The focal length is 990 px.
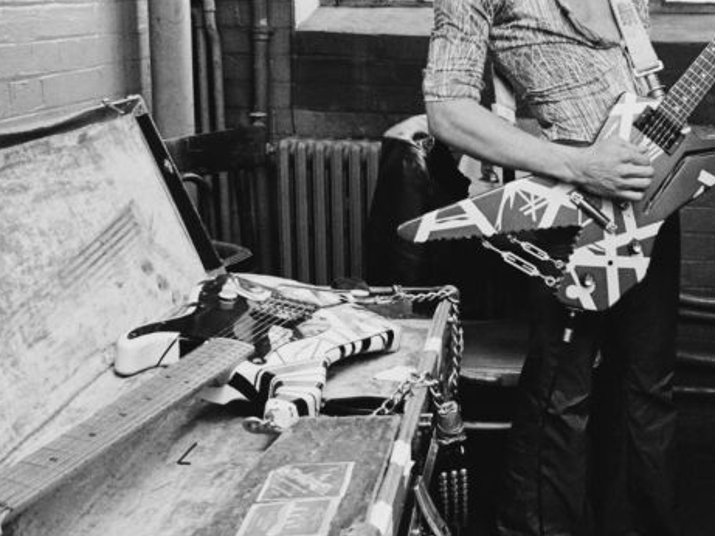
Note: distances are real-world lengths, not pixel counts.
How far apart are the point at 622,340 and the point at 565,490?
0.37 meters

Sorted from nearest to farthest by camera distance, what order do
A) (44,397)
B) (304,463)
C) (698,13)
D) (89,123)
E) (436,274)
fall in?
(304,463) < (44,397) < (89,123) < (436,274) < (698,13)

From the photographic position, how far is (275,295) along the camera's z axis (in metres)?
2.09

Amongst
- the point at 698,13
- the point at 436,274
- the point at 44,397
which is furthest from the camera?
the point at 698,13

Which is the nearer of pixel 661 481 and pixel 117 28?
pixel 661 481

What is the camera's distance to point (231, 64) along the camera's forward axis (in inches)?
143

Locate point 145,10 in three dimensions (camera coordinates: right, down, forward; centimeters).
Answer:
(-67, -84, 330)

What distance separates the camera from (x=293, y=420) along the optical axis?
158 cm

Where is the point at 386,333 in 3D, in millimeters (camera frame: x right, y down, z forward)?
(58, 117, 1828)

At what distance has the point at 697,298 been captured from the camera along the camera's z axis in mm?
3246

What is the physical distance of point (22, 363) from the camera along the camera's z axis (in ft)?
5.49

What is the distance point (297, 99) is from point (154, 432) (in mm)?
2175

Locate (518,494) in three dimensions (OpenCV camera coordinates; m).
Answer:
(0.38, 0.53, 2.33)

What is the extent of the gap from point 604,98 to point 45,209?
3.87ft

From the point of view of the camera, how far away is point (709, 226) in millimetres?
3211

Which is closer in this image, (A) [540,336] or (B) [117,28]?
(A) [540,336]

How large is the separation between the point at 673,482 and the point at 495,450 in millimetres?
666

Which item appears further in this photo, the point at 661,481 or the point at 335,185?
the point at 335,185

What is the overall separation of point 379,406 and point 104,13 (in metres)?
1.96

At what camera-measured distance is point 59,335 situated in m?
1.78

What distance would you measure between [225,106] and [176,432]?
2216mm

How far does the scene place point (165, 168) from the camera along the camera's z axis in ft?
7.46

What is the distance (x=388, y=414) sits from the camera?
1.59 m
